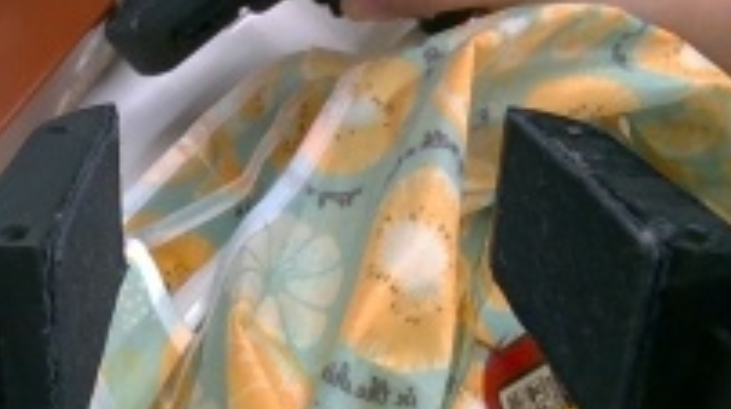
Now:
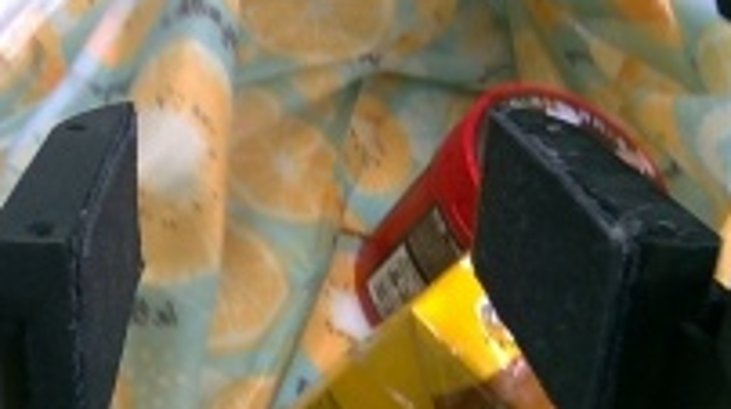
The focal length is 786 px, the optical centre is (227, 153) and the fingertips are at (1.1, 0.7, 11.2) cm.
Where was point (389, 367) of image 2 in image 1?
out of view
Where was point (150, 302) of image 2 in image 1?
[391, 385]
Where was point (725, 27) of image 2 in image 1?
out of view
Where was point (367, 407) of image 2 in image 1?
out of view
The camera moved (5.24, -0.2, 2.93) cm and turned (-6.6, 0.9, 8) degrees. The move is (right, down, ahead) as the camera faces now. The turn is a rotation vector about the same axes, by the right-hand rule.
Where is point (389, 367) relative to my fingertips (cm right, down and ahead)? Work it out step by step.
Same point in image 1: out of view, so can't triangulate
Estimated depth ≈ 14.1 cm
Right of the camera = (x − centre x) × depth / focal length = (389 − 227) × 14.1 / 786 = 2.9 cm
Down from the camera = (y − centre y) × depth / focal length = (367 − 153) × 14.1 / 786 = 3.8 cm
From the fingertips = (right, down, depth) − fingertips = (2.9, 3.8, 14.1) − (1.1, 0.7, 11.2) = (1.8, 3.1, 2.9) cm
Between the fingers? no
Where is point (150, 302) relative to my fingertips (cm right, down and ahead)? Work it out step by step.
Same point in image 1: (391, 385)
Lens distortion: small
Corrected for the turn = (391, 385) rotated by (6.6, -0.9, -8) degrees = (398, 266)
Disparity in x = 398 − 150 = 248 px
Pixels from centre = 398 − 227 = 171 px
Depth = (focal length × move right − pixels from centre × move ahead) / disparity = (786 × 5.24 − 171 × 2.93) / 248 = (4118.64 − 501.03) / 248 = 3617.61 / 248 = 14.6 cm
Right of the camera = (x − centre x) × depth / focal length = (150 − 227) × 14.6 / 786 = -1.4 cm
Down from the camera = (y − centre y) × depth / focal length = (302 − 153) × 14.6 / 786 = 2.8 cm
From the fingertips = (right, down, depth) − fingertips = (-1.4, 2.8, 14.6) − (1.1, 0.7, 11.2) = (-2.5, 2.1, 3.4) cm
Between the fingers? no
